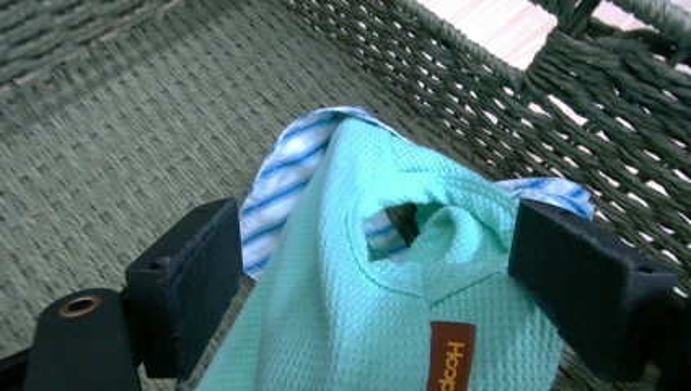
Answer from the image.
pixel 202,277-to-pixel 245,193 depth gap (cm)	12.4
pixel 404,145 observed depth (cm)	16.4
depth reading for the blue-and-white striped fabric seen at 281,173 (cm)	17.5
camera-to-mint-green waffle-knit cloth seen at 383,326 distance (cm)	11.2
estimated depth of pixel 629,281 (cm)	6.3
